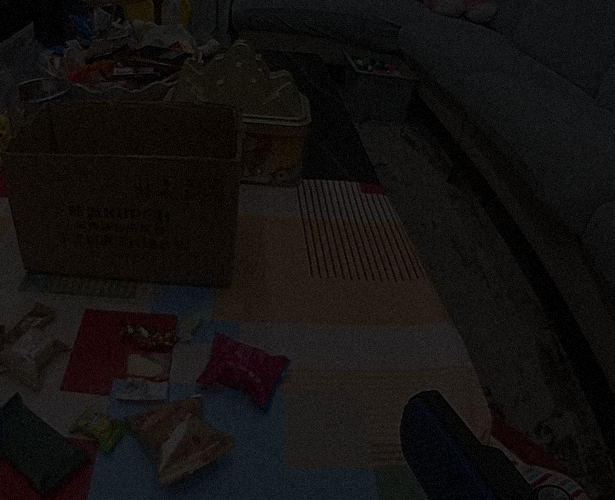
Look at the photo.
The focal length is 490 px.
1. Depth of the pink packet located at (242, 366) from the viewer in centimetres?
40.0
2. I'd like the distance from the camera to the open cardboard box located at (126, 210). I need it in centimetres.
43.8
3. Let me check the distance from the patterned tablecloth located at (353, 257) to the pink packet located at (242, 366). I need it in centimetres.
23.8
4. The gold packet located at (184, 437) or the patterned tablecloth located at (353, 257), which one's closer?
gold packet
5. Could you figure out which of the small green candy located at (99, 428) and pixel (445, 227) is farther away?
pixel (445, 227)
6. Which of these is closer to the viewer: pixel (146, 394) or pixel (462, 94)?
pixel (146, 394)
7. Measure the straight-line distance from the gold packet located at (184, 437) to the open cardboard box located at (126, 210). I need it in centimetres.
22.3
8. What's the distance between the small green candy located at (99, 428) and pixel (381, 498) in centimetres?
23.3
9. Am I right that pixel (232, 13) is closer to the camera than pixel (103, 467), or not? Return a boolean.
False
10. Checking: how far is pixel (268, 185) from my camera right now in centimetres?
69.4
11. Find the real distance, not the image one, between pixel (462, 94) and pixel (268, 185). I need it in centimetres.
100.3
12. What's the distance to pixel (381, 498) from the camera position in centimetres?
35.1
